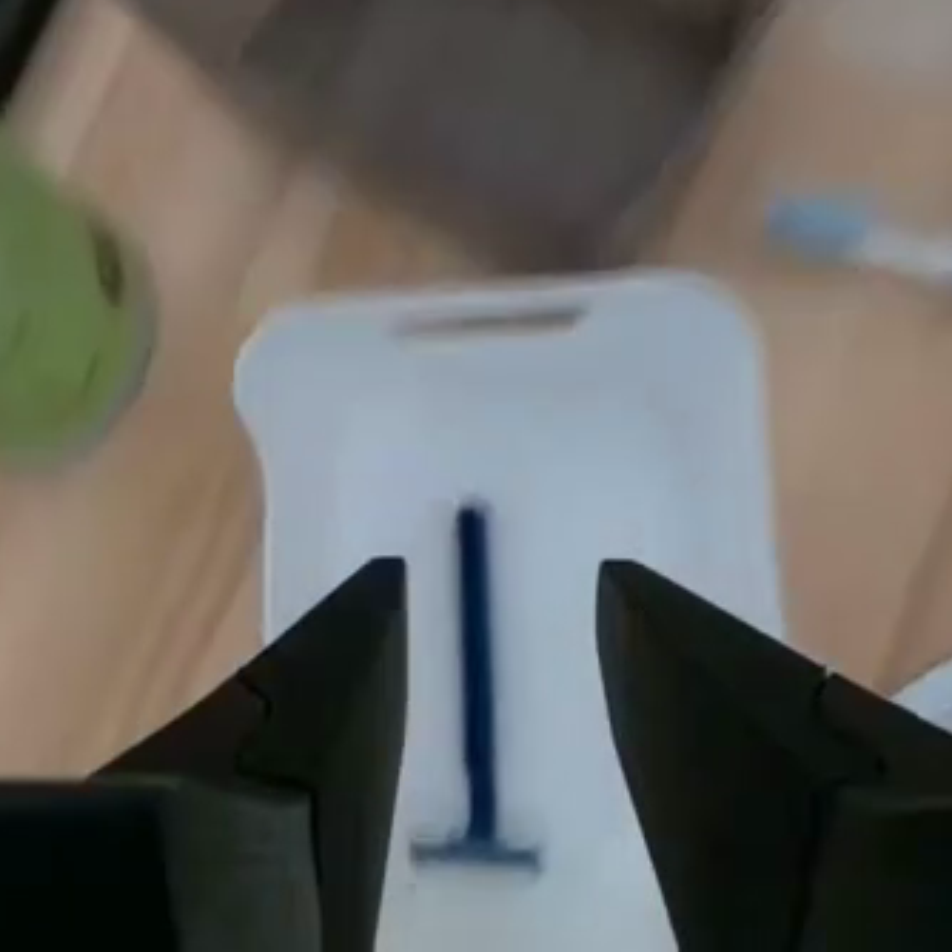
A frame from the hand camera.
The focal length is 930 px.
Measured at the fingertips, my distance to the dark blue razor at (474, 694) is 191 millimeters.
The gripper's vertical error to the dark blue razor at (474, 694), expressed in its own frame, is 117 millimeters down.
